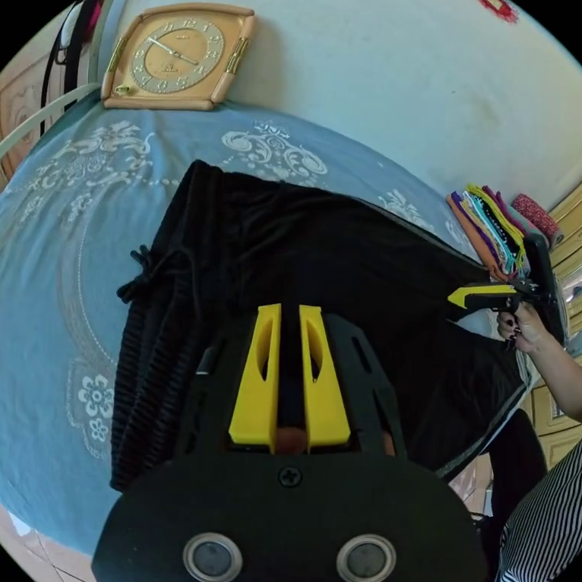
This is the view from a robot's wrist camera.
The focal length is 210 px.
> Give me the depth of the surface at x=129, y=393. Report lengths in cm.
17.9 cm.
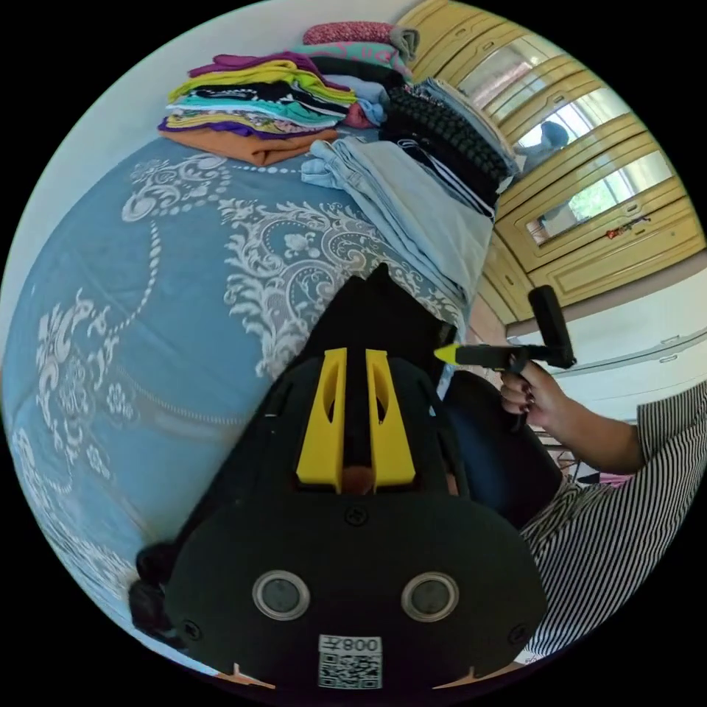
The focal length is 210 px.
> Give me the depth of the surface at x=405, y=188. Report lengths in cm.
41.5 cm.
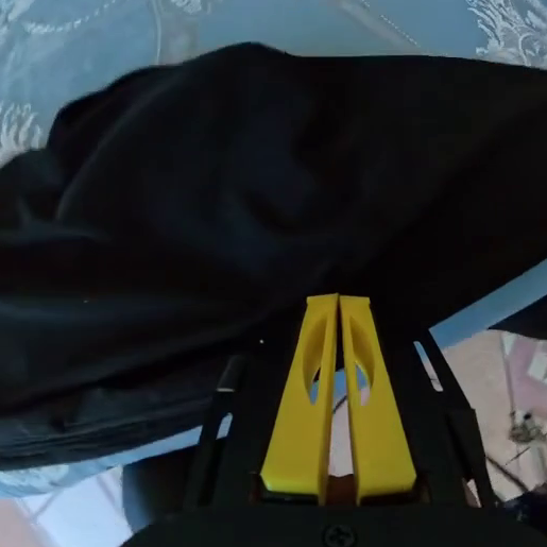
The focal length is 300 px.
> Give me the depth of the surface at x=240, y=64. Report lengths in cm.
27.0 cm.
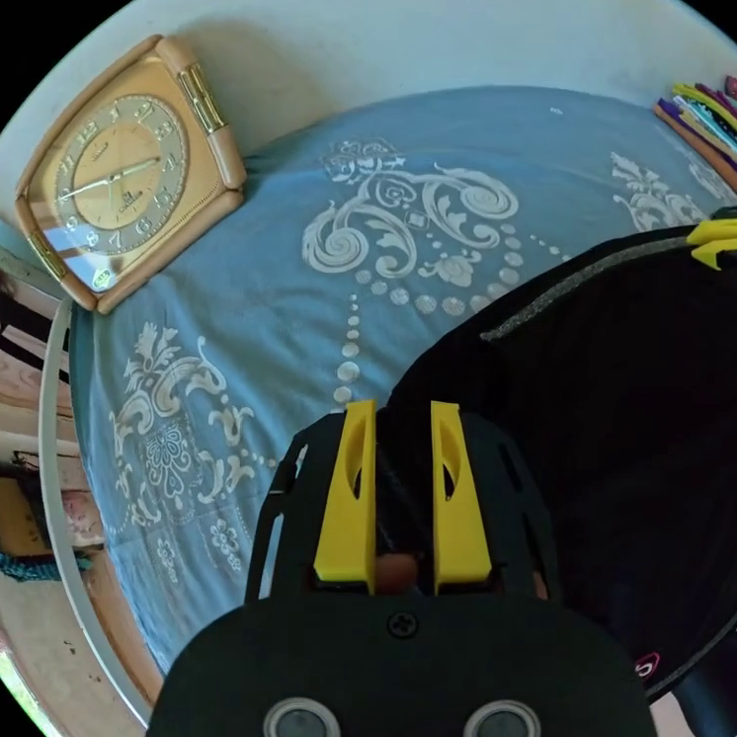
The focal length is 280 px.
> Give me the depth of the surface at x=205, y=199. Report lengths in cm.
46.1 cm.
